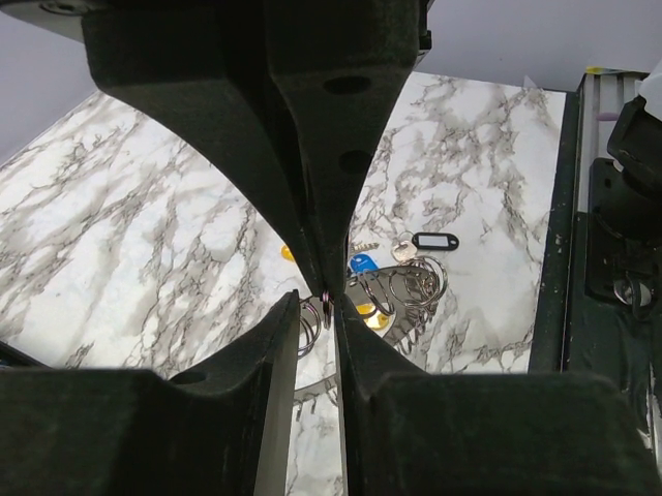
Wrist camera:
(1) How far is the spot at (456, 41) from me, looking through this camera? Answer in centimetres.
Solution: 62.6 cm, roughly.
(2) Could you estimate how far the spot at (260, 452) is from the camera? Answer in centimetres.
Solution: I'd say 7.1 cm.
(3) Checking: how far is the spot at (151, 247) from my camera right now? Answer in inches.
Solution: I'd estimate 17.7 in.
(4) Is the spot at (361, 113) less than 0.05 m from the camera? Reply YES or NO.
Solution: NO
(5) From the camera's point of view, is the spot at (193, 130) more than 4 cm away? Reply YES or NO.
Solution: YES
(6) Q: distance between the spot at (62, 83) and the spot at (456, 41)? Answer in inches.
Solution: About 24.4 in, straight-line.
